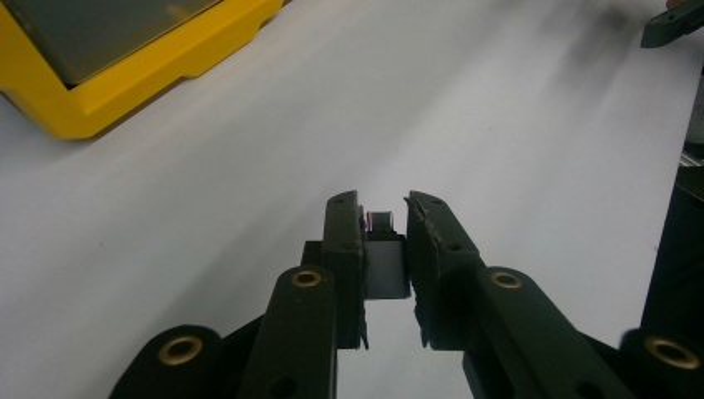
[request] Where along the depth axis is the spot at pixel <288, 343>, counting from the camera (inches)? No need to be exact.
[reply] Approximately 2 in
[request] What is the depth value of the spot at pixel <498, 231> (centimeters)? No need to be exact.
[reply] Approximately 22 cm
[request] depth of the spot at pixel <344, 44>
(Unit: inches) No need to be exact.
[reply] Approximately 10 in
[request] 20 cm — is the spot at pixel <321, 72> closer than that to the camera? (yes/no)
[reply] No
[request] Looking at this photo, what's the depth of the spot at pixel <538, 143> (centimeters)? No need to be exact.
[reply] Approximately 25 cm
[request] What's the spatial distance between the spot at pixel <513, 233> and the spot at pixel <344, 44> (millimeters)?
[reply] Approximately 172 mm
